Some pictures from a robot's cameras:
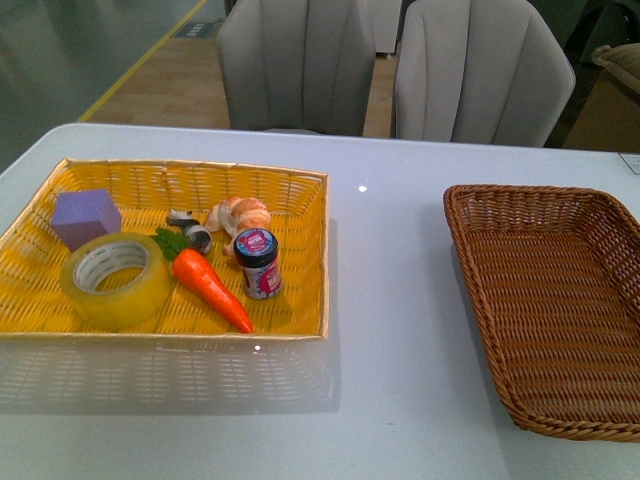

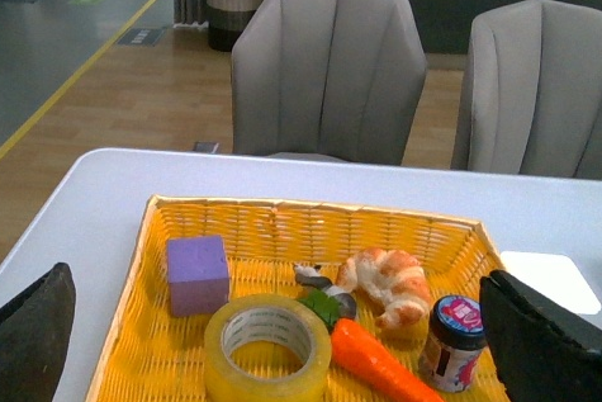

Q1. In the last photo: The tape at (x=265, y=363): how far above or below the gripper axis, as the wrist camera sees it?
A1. 32.0 cm down.

